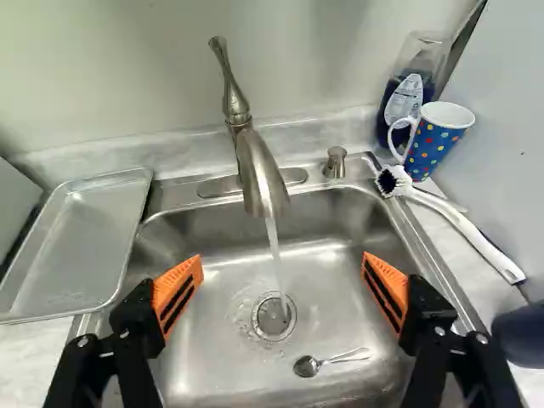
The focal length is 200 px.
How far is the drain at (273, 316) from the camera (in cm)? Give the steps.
True size ≈ 10.9 cm
Edge pixels: (252, 316), (295, 316)
Size in the image = 295 − 252 = 43 px
Depth = focal length × true size / size in the image = 200 × 10.9 / 43 = 50.7 cm
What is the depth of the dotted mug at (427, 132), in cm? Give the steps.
True size ≈ 9.7 cm
Edge pixels: (408, 116), (448, 150)
Size in the image = √((448 − 408)² + (150 − 116)²) = 52 px
Depth = focal length × true size / size in the image = 200 × 9.7 / 52 = 37.3 cm
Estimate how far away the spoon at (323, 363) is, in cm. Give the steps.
True size ≈ 16.7 cm
Edge pixels: (293, 368), (369, 357)
Size in the image = √((369 − 293)² + (368 − 357)²) = 77 px
Depth = focal length × true size / size in the image = 200 × 16.7 / 77 = 43.4 cm
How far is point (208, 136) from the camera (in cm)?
46.1
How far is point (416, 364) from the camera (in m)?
0.089
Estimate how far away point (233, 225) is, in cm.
50.4
